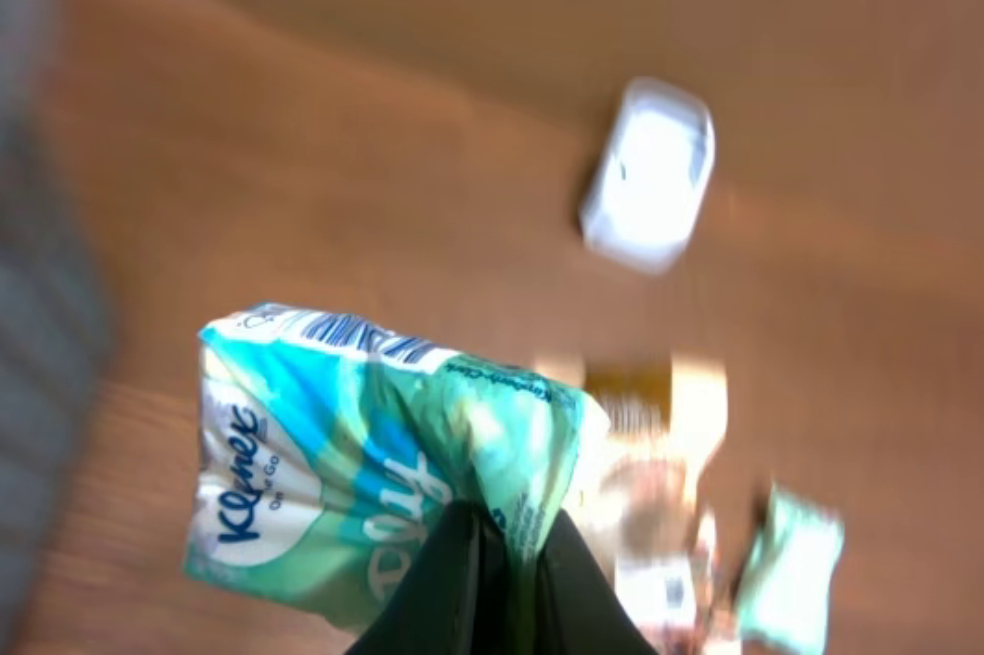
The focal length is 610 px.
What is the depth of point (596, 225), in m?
0.56
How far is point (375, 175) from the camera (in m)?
0.55
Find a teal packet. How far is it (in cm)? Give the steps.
Pixel: (782, 602)
Opposite edges: (749, 558), (829, 583)
Size in pixels = √((829 − 749)² + (583 − 558)²) = 84 px
Real size ≈ 6.6 cm
Distance = focal length × real size ÷ size in pixels = 610 × 6.6 ÷ 84 = 47.9 cm
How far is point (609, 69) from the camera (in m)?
0.59
